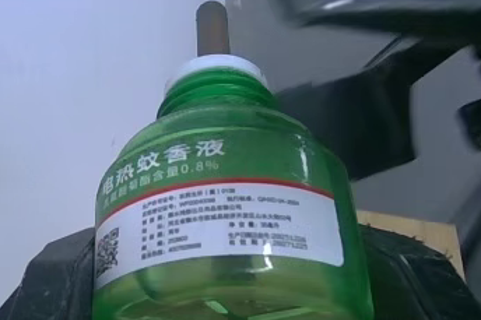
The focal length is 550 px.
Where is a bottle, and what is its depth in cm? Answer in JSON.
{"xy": [231, 268], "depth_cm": 6.7}
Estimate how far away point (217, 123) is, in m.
0.079
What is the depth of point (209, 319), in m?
0.074
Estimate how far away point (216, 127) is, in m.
0.078
